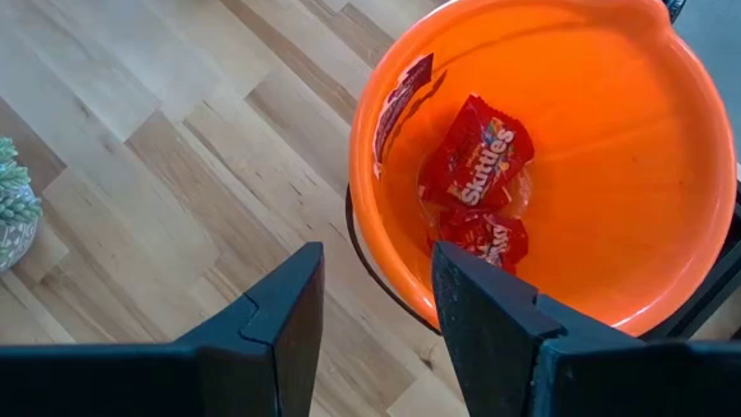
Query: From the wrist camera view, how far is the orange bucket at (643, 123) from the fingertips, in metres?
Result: about 0.180 m
